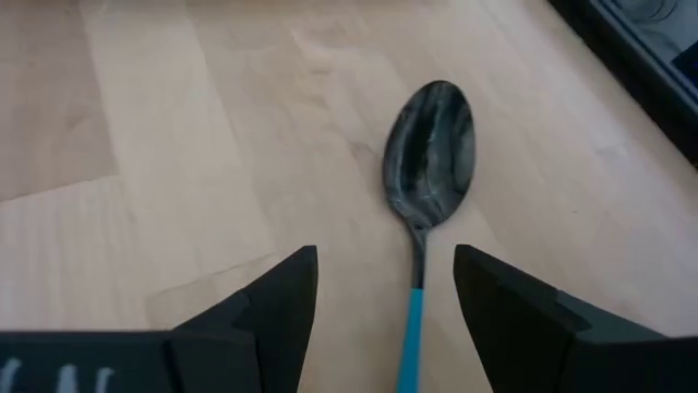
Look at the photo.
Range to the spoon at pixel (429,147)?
~14.0 centimetres.

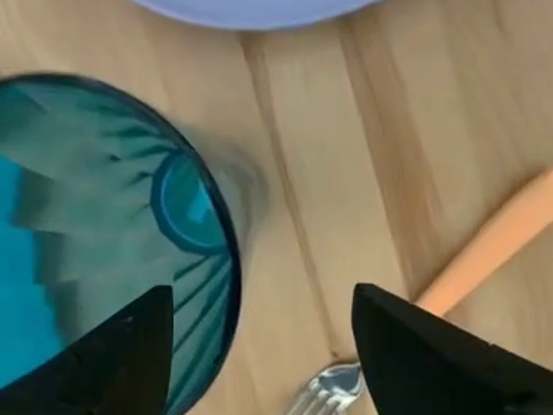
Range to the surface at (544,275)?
~25.5 centimetres.

